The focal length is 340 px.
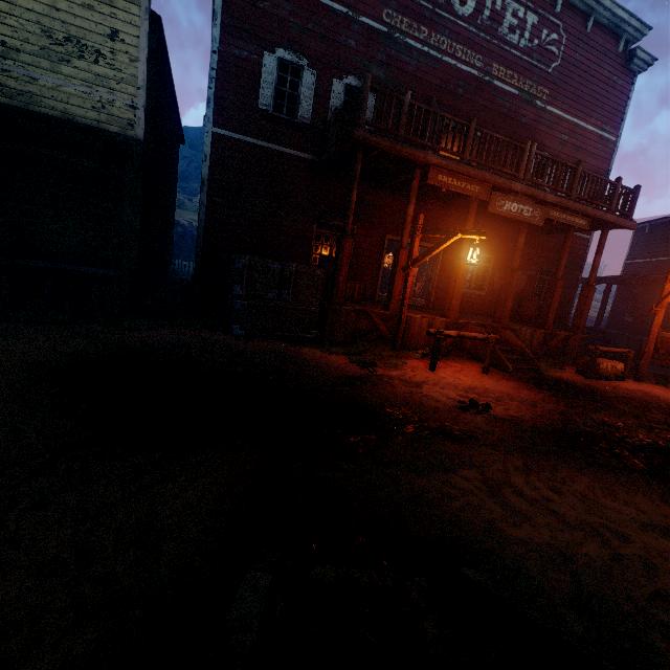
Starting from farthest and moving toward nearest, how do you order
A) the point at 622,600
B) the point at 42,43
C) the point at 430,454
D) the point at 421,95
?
1. the point at 421,95
2. the point at 42,43
3. the point at 430,454
4. the point at 622,600

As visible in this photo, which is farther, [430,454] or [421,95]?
[421,95]

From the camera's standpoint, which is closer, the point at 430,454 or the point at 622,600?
the point at 622,600

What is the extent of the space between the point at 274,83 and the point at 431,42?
5.40 metres

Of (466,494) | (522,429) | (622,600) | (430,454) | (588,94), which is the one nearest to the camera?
(622,600)

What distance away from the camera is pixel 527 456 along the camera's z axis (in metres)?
3.91

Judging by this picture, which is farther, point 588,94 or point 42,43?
point 588,94

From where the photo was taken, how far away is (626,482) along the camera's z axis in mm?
3668

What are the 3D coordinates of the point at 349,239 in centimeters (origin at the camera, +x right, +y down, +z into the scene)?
(34, -230, 805)

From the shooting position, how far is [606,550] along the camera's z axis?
8.39ft

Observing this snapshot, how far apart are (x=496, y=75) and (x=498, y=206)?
632cm

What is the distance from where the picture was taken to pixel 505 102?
1190cm

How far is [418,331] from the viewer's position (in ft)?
30.2

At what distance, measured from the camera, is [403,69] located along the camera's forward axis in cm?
1040

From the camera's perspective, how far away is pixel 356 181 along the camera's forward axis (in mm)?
7898

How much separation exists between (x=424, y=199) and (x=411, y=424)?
30.0 ft

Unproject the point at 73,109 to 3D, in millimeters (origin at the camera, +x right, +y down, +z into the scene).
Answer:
(-6113, -5280, 7840)

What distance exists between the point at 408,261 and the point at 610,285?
1679 cm

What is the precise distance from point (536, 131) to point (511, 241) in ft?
13.3

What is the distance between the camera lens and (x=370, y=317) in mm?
8703

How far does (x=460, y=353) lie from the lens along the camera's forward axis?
9.84 metres

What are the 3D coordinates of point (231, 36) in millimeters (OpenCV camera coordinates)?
(-2677, -7758, 8695)

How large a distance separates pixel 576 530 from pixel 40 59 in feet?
40.9
